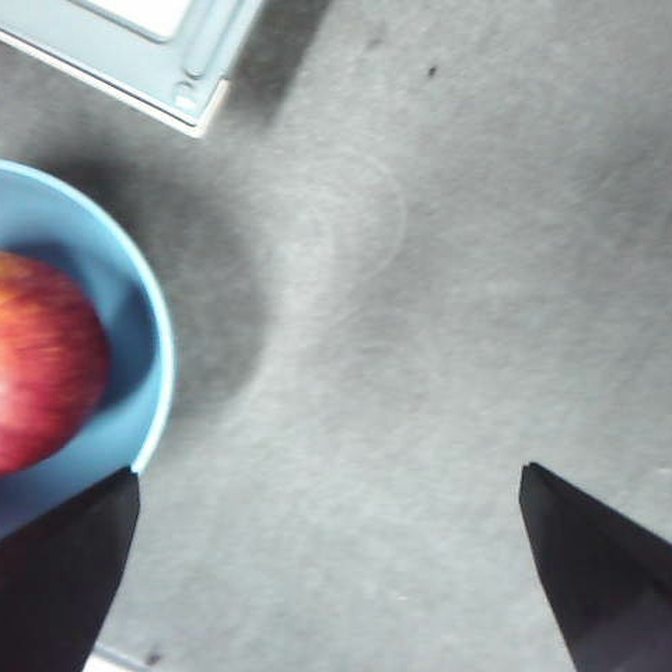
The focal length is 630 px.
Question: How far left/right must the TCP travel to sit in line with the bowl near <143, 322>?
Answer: Left: 2.7 inches.

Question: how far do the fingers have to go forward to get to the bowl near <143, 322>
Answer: About 4.5 inches.

